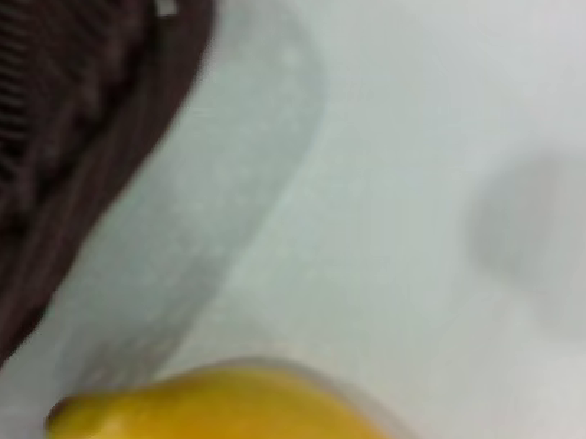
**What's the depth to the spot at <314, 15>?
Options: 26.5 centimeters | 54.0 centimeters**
26.5 centimeters

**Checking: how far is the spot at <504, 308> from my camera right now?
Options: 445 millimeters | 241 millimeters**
241 millimeters

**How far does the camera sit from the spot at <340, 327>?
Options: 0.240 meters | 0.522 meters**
0.240 meters

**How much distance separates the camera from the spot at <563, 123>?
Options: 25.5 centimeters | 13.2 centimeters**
25.5 centimeters

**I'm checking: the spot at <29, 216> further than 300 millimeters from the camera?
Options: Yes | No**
No

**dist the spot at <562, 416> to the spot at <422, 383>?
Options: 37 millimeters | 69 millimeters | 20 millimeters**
37 millimeters

